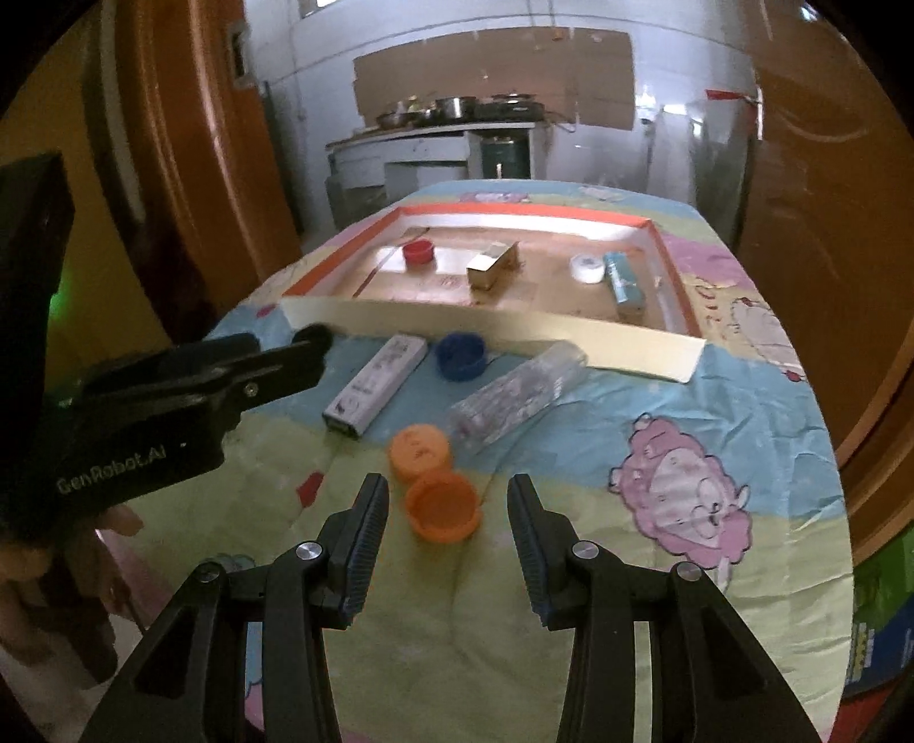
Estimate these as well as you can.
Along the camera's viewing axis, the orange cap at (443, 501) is 141 millimetres out.
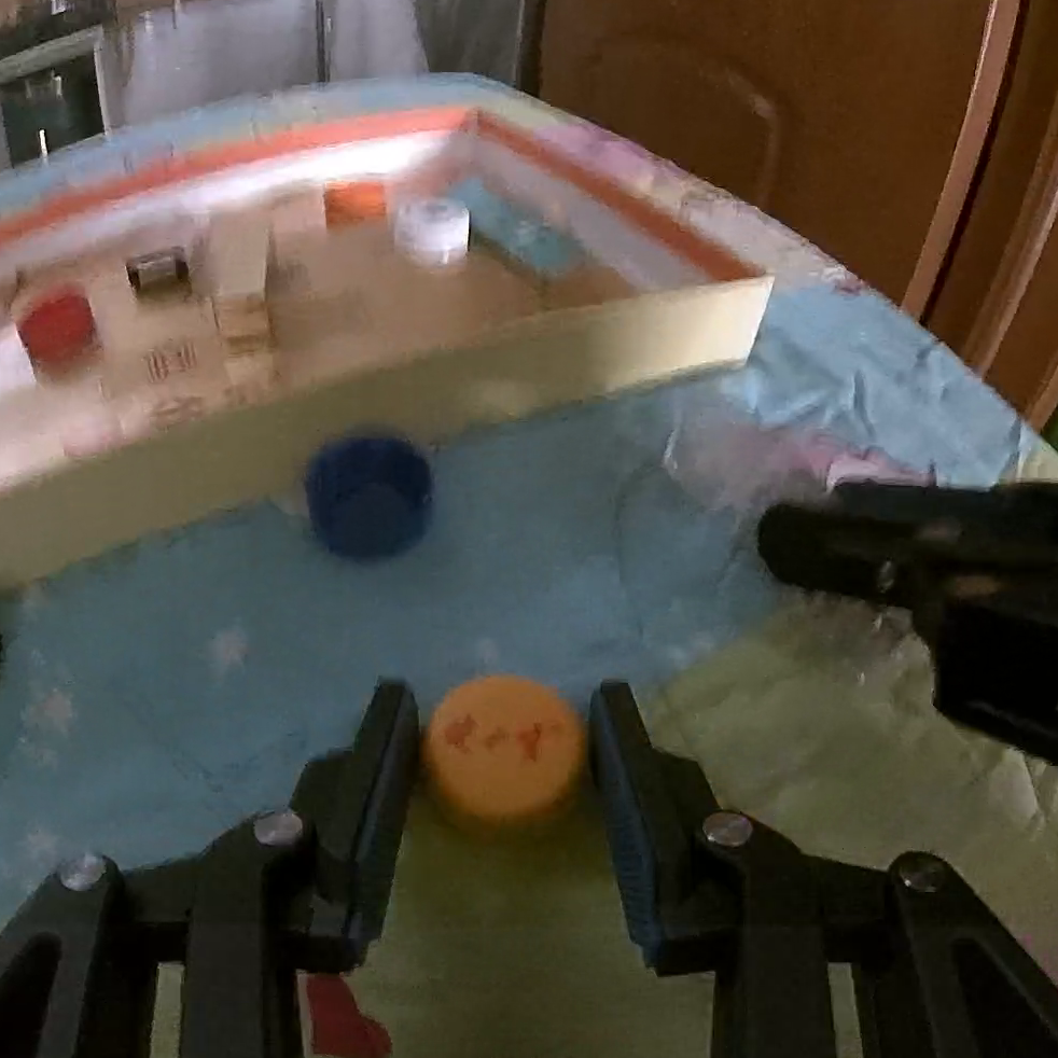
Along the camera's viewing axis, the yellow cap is 108 millimetres out.
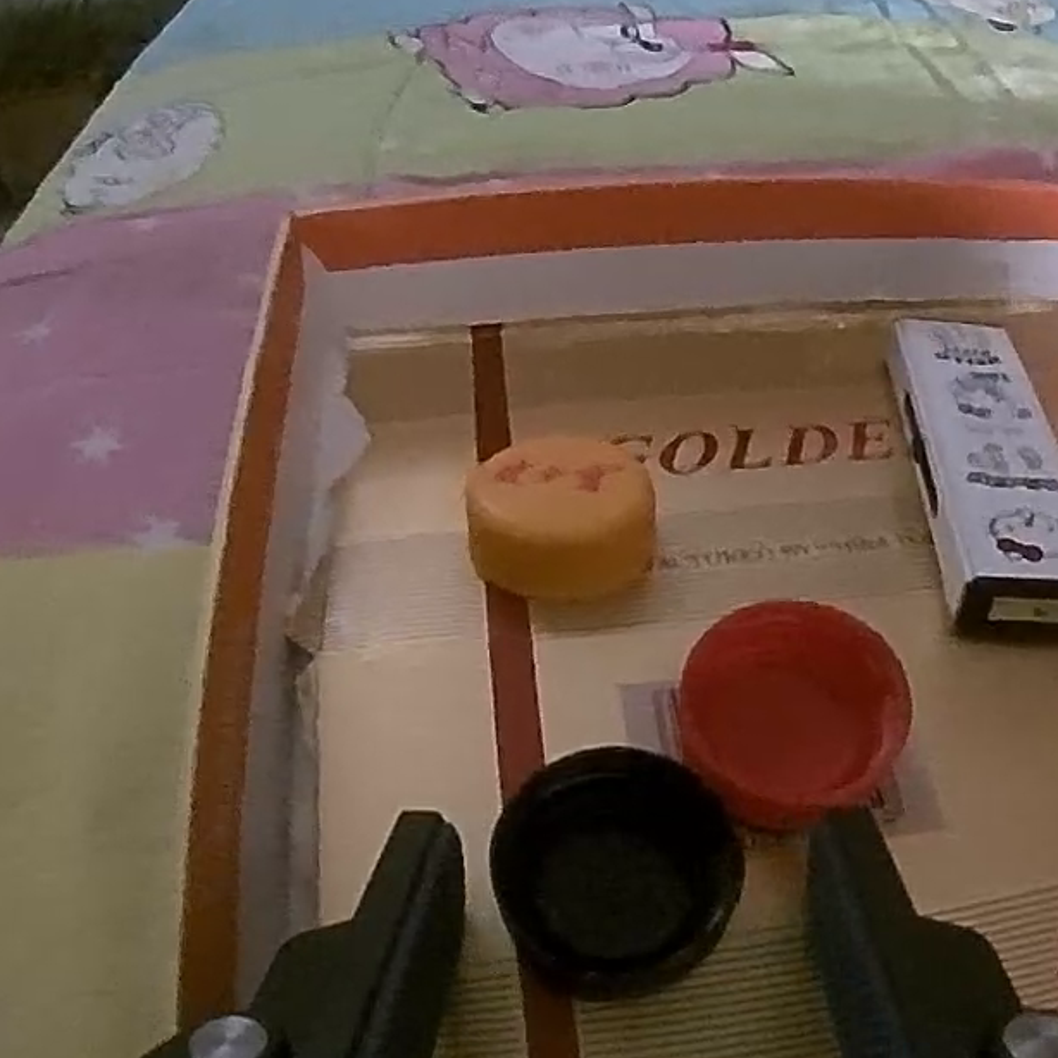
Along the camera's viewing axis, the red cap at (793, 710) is 138 millimetres out.
